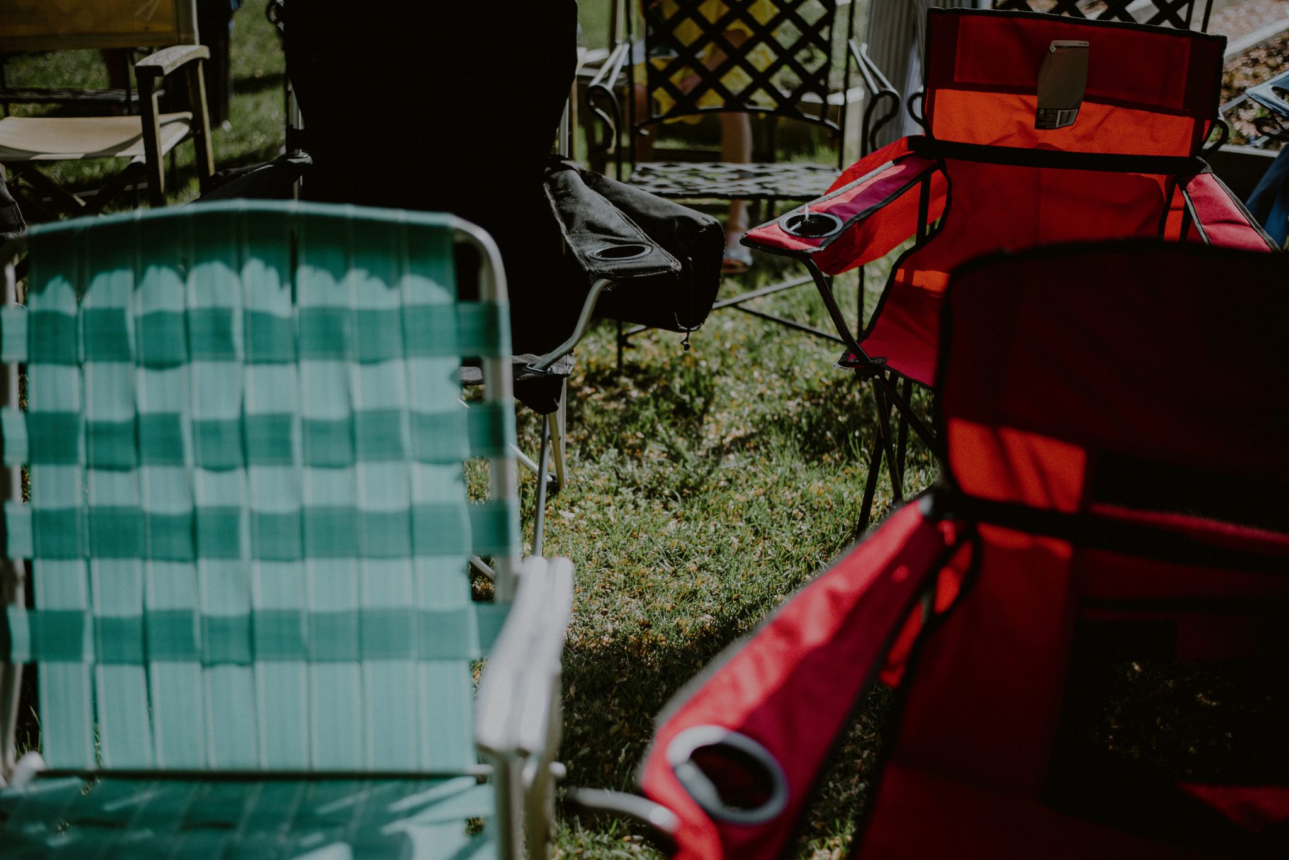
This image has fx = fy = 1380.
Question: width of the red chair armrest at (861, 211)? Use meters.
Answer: 0.13

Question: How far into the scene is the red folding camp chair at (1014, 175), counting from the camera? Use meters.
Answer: 2.07

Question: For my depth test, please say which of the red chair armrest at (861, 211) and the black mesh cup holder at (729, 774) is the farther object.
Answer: red chair armrest

